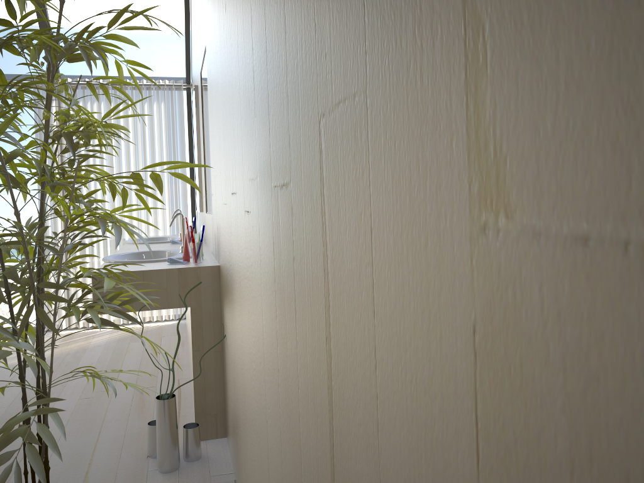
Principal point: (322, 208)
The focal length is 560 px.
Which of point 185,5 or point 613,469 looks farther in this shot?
point 185,5

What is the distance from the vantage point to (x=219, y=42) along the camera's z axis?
201 centimetres

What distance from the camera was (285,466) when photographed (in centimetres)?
103

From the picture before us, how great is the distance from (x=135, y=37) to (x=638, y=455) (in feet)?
51.9

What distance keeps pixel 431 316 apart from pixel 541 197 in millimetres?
156

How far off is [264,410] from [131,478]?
1217 millimetres

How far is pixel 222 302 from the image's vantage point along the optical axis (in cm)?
238

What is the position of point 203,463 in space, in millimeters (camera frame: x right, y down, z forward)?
(-481, 1035, 2259)

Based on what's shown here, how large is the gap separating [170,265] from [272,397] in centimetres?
152

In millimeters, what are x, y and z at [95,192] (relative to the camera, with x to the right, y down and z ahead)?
(-549, -39, 1347)

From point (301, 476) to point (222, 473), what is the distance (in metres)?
1.46

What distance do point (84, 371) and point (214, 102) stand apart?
1.34 metres

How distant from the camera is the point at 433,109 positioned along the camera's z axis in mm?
388

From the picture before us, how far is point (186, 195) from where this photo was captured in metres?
4.83

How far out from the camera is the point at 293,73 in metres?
0.83

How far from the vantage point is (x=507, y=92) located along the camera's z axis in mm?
302

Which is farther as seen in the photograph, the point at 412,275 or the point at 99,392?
the point at 99,392

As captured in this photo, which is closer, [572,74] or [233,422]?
[572,74]

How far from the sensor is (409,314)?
1.46 feet

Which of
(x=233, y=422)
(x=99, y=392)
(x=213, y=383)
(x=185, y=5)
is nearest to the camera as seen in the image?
(x=233, y=422)

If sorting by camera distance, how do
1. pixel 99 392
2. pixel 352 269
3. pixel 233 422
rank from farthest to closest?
pixel 99 392 → pixel 233 422 → pixel 352 269

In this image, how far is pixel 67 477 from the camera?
2.18 meters

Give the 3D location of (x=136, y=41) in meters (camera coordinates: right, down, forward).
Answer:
(-4.85, -4.36, 14.53)
